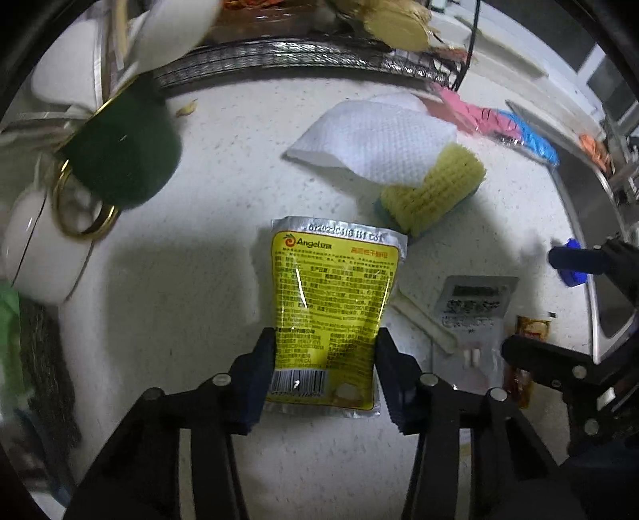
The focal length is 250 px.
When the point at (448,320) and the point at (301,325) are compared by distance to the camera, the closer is the point at (301,325).
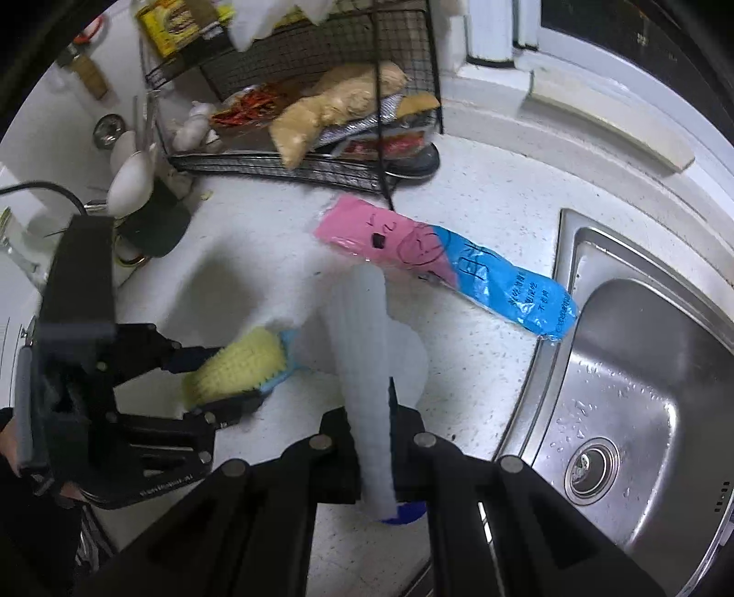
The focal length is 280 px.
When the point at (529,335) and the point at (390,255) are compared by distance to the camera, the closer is the point at (529,335).
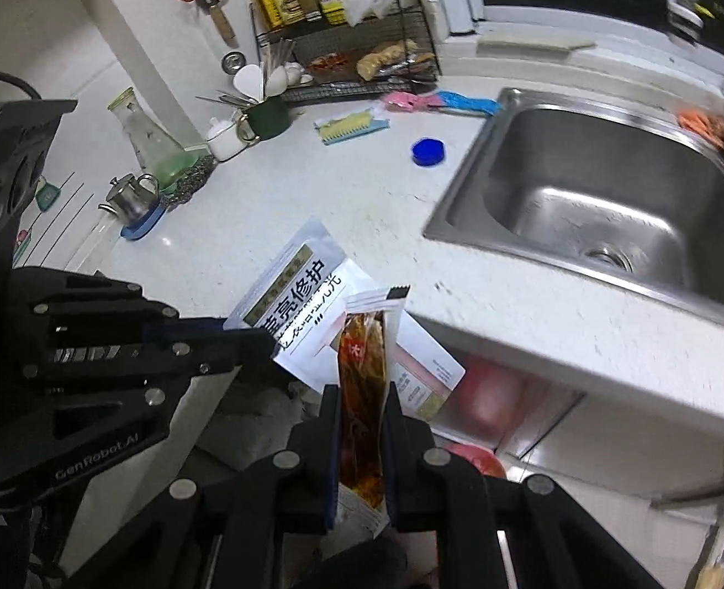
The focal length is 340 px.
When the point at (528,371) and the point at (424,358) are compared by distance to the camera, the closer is the point at (424,358).
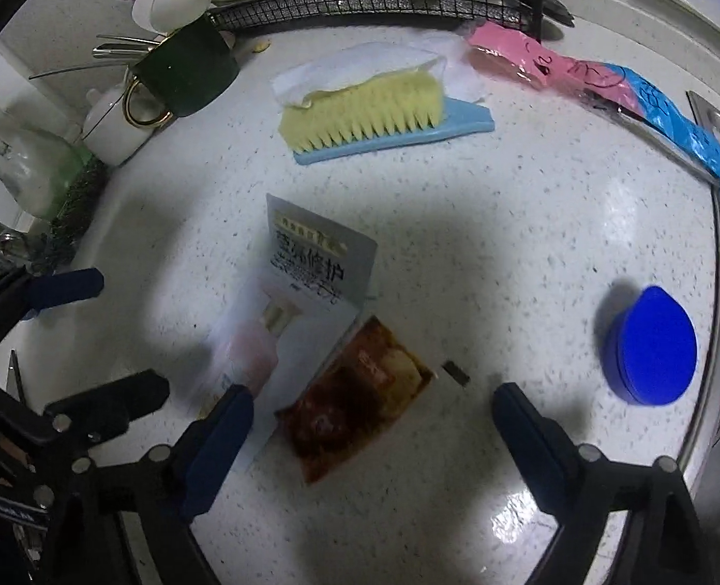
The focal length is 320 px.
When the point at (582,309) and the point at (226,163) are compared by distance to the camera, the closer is the point at (582,309).
